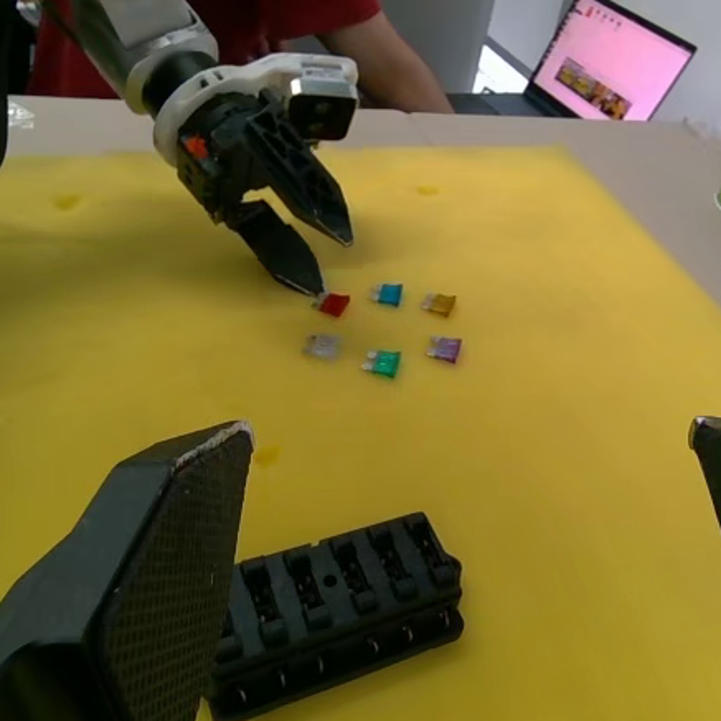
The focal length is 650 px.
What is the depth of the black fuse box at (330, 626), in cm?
21.4
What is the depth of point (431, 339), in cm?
36.1
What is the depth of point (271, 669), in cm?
20.9
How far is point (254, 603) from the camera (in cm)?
21.4
